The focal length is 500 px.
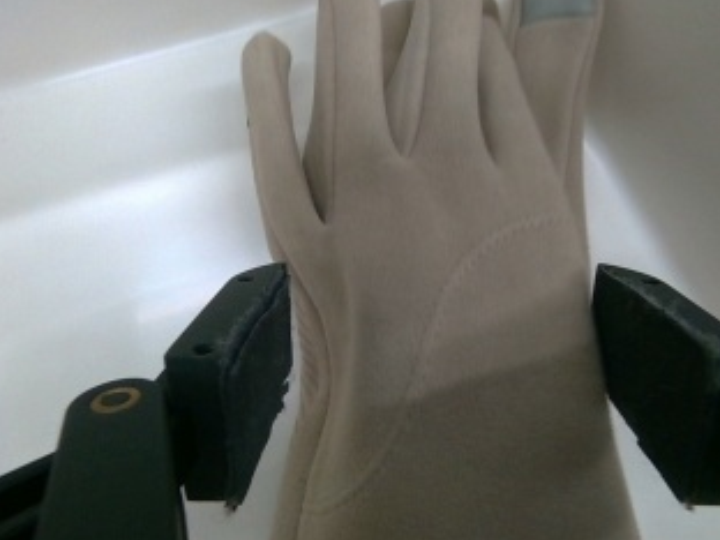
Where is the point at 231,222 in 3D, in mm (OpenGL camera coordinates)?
(-41, 15, -165)

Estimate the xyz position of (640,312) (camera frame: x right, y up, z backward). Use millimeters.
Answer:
(48, -7, -82)

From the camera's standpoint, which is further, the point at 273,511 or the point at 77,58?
the point at 77,58

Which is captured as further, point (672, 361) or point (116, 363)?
point (116, 363)

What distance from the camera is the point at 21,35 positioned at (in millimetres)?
165

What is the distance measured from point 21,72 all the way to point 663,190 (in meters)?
0.217

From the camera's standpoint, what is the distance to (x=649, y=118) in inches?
6.20

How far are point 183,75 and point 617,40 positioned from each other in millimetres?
149

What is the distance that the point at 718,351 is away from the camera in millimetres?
66

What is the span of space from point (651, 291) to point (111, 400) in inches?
3.36

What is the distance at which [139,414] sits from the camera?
0.066 meters

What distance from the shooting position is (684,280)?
155 millimetres

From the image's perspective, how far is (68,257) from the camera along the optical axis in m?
0.163

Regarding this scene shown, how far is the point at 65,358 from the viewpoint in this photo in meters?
0.154

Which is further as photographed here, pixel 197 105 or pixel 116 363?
pixel 197 105

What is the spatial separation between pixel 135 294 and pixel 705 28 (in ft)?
0.603

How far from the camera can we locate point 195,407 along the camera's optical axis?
0.231ft

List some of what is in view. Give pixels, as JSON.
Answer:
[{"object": "beige glove", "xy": [451, 338]}]
